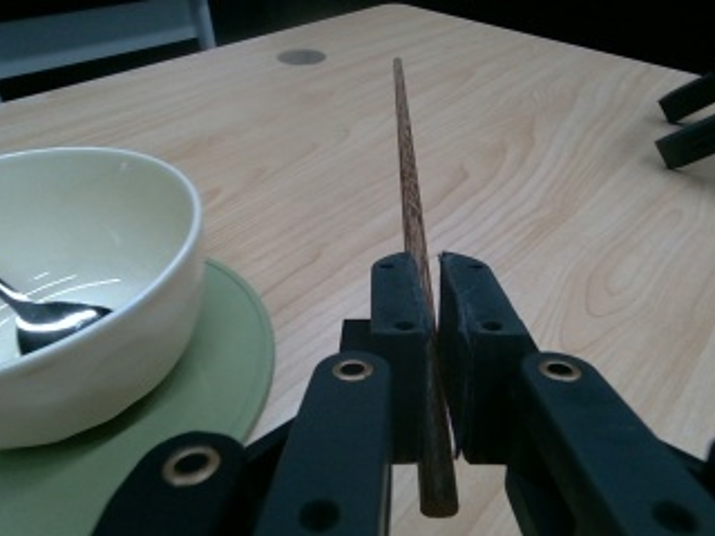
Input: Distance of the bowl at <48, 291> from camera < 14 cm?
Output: no
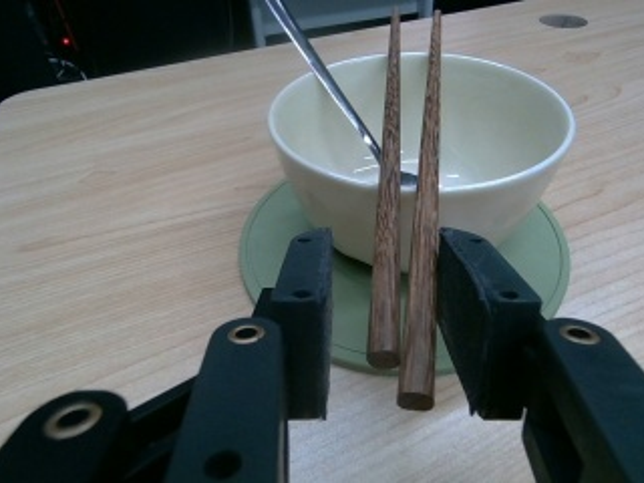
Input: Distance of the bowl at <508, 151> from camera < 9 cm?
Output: no
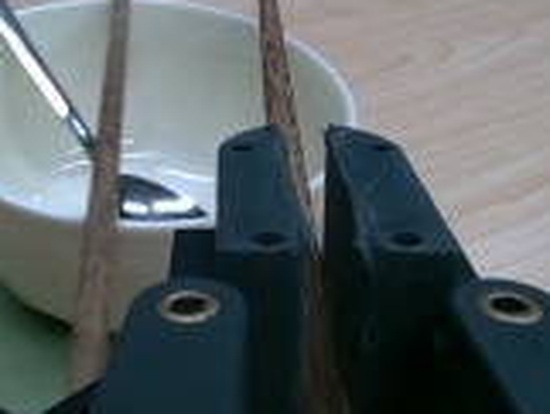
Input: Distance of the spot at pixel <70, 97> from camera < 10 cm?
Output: no
